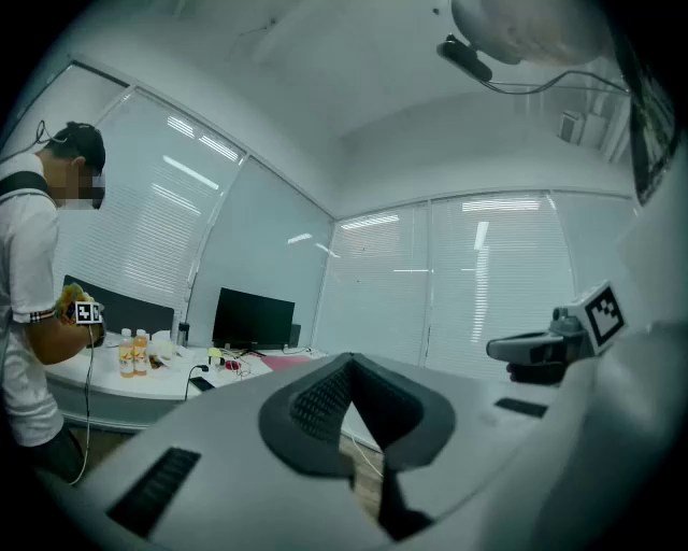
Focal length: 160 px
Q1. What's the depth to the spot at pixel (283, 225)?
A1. 1480 millimetres

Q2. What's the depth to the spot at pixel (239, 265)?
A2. 1155 millimetres

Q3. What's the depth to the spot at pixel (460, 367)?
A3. 960 millimetres

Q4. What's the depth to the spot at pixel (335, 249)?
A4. 1942 millimetres

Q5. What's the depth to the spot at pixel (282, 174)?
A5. 1407 millimetres

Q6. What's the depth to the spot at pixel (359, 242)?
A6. 1773 millimetres

